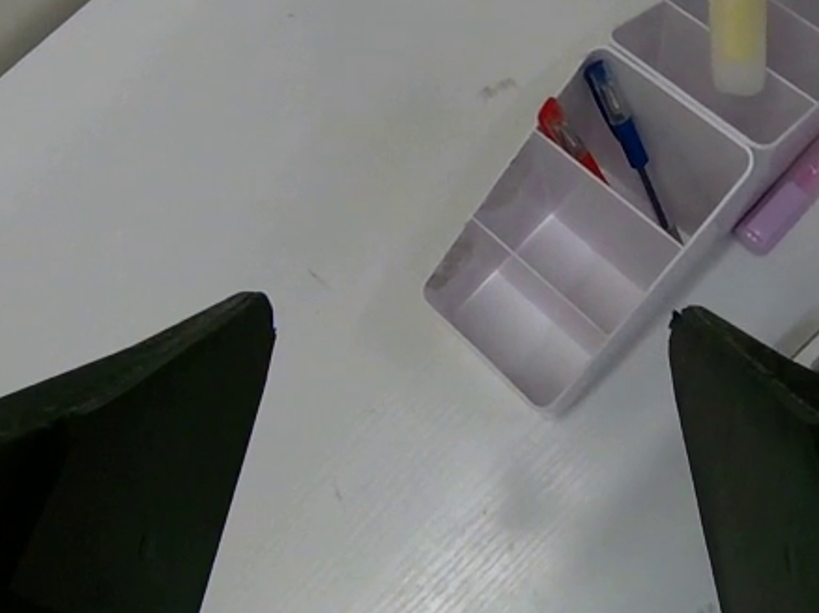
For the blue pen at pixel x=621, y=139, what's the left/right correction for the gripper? For the blue pen at pixel x=621, y=139: 3 inches right.
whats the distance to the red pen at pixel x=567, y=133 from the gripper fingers It's 9 inches.
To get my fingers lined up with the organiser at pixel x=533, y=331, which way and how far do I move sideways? Roughly 1 inch right.
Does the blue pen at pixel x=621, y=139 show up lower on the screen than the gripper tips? No.
